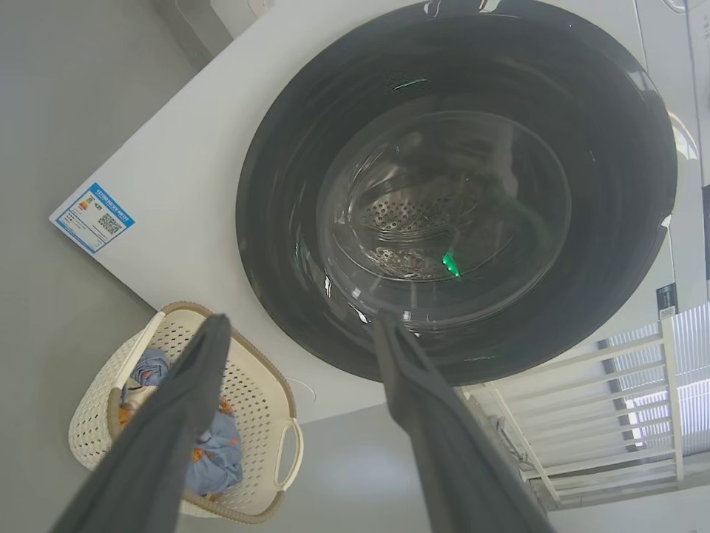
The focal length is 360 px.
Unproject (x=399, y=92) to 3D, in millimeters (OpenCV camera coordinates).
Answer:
(42, -168, 357)

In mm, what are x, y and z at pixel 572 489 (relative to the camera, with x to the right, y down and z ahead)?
(1167, 1201, 2100)

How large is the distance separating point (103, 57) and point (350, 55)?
0.659 metres

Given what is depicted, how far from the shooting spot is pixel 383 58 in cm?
32.9

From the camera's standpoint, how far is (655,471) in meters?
1.986

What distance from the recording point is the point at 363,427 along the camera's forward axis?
41.38 inches

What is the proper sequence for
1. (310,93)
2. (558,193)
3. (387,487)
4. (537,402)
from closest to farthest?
(310,93) → (558,193) → (387,487) → (537,402)

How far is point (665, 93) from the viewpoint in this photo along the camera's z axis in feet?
1.299

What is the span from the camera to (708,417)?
1.948m

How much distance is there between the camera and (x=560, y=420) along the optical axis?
1810 millimetres

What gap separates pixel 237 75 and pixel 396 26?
0.155m

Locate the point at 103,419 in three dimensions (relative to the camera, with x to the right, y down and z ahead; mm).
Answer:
(-251, 155, 342)

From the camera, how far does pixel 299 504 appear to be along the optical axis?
0.703 meters

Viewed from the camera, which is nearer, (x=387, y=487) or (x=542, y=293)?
(x=542, y=293)

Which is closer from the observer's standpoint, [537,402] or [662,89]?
[662,89]

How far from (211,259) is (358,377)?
0.322 meters

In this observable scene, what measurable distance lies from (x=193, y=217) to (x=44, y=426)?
0.976 ft

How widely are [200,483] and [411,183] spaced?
47.7 cm

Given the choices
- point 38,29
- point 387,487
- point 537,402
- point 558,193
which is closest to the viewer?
point 558,193

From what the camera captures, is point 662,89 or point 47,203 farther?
point 47,203

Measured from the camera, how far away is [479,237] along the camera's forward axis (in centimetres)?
51.1

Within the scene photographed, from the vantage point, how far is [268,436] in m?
0.564

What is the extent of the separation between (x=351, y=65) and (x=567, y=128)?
9.00 inches
